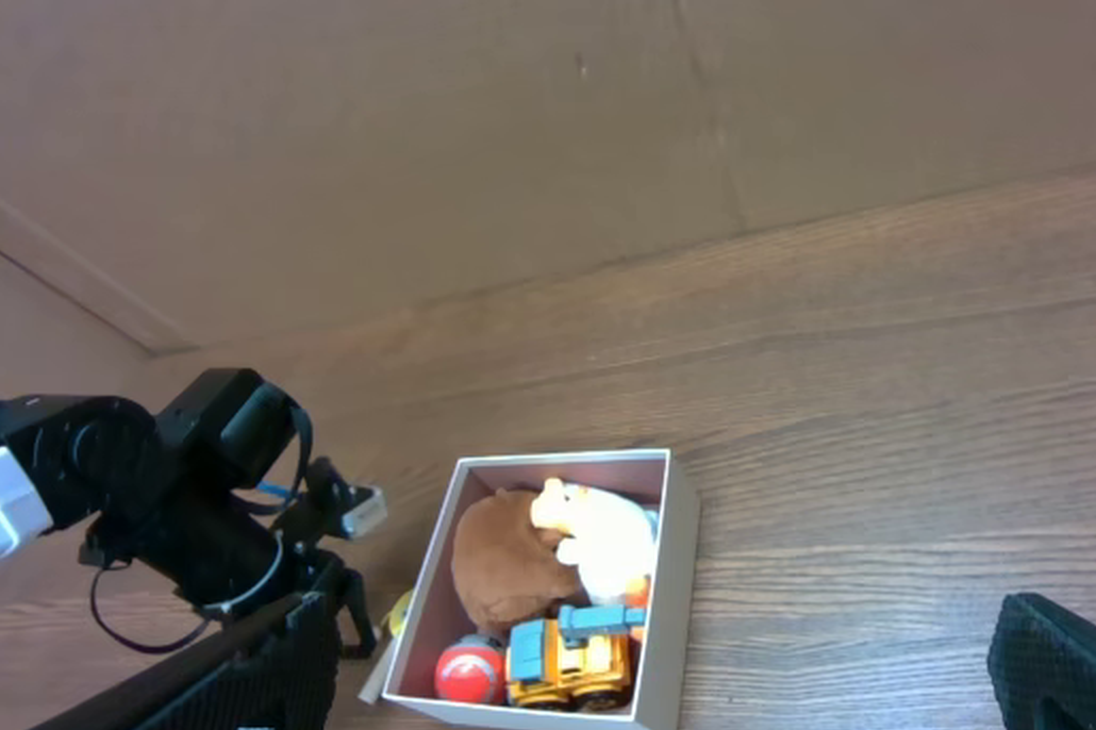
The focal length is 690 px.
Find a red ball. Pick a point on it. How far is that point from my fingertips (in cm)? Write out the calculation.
Where the fingertips would meet: at (652, 634), depth ≈ 9.5 cm
Red ball: at (473, 658), depth ≈ 51.0 cm
Ahead = object depth − fingertip depth = 51.0 − 9.5 = 41.5 cm
Right of the fingertips ≈ -13.3 cm
Down from the fingertips ≈ 17.2 cm
Straight-line distance = √(ahead² + right² + down²) = √(41.5² + (-13.3)² + 17.2²) = 46.9 cm
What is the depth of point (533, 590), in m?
0.52
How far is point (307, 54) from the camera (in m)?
0.63
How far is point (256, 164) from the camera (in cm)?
73.4
